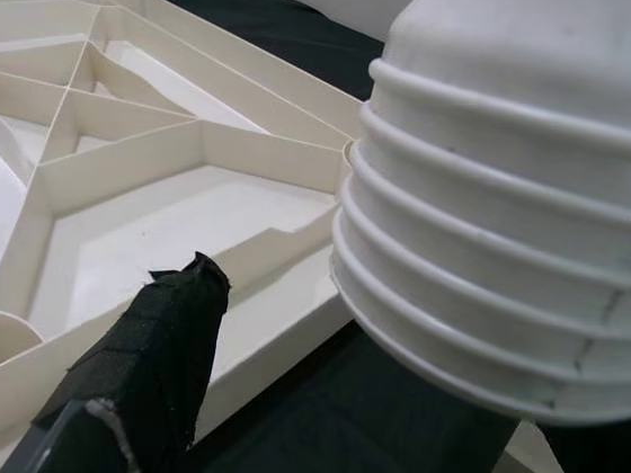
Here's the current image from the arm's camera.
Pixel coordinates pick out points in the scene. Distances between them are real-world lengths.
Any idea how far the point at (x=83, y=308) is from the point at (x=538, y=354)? 210 mm.
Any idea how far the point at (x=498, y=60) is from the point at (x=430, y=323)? 37 mm.
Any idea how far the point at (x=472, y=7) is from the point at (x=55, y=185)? 259 mm.
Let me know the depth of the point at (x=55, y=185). 261 mm.
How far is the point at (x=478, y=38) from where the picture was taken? 60 mm.
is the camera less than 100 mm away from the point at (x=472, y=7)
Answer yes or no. Yes.
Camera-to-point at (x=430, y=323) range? 66 mm.
